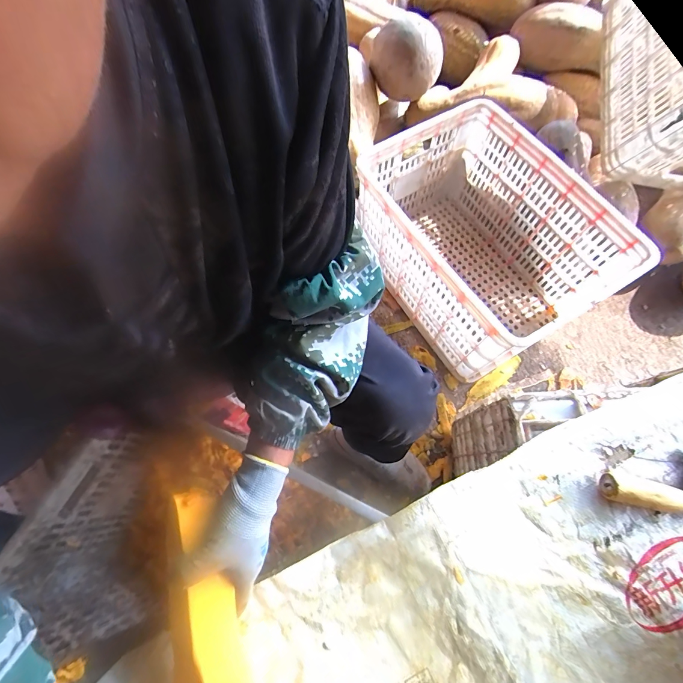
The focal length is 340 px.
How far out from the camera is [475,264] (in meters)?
0.897

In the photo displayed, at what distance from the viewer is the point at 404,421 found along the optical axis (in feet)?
1.203

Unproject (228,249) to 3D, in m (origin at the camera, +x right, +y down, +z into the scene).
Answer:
(-0.071, -0.057, 0.214)

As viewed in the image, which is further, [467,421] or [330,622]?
[467,421]

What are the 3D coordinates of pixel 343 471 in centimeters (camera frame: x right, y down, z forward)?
(0.3, 28.1, 74.1)

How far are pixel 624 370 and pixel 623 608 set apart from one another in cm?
62.4

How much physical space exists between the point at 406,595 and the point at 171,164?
448 millimetres

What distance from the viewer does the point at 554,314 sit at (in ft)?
2.827

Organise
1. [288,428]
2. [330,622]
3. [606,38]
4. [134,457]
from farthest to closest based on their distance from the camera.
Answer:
[606,38] → [134,457] → [330,622] → [288,428]

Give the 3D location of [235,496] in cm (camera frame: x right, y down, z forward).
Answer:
(-10.1, 14.8, 32.8)

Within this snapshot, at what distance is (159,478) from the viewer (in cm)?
66.8

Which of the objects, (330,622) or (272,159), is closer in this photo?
(272,159)

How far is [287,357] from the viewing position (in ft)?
1.107

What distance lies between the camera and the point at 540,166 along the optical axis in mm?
688

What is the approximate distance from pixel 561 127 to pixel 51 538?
4.173ft

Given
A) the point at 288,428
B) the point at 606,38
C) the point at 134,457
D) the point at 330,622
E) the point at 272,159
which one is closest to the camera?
the point at 272,159

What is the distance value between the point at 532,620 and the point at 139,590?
2.223 ft

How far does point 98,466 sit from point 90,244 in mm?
532

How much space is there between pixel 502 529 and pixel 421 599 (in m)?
0.119

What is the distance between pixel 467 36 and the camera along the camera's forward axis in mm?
958

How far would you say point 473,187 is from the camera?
0.878m

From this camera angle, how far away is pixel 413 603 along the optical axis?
375 millimetres

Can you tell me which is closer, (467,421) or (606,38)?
(467,421)
